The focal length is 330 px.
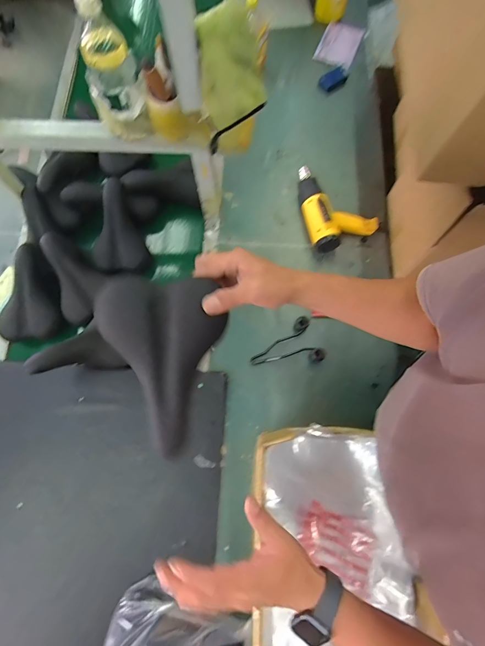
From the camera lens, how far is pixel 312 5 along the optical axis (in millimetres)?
1340

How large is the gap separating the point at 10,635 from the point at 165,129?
113.7 centimetres

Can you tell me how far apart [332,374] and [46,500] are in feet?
2.448

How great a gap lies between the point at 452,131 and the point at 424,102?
14.6 centimetres

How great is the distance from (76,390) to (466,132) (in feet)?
3.111

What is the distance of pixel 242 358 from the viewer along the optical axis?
0.874m

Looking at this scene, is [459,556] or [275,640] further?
[275,640]

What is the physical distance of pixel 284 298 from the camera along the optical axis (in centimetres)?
42.0

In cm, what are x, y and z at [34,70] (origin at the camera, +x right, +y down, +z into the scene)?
(-79.6, -96.6, 125.9)

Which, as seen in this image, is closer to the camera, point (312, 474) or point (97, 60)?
point (97, 60)

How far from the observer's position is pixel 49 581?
746 millimetres

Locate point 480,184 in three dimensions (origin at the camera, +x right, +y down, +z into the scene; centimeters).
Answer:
(44.3, -25.8, 61.4)

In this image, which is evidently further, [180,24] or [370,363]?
[370,363]

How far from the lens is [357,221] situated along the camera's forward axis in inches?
36.96

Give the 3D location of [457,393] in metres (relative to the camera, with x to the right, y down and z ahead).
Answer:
(0.182, 0.059, 0.278)

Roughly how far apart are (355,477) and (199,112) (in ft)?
2.751

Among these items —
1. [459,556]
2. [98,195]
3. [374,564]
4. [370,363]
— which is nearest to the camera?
[459,556]

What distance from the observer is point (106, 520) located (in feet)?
2.476

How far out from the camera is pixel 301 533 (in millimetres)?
690

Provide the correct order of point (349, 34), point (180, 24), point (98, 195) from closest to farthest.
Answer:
point (180, 24), point (98, 195), point (349, 34)

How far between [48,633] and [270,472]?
605 mm

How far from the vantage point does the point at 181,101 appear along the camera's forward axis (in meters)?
0.610

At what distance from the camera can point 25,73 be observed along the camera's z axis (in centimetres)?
124.2
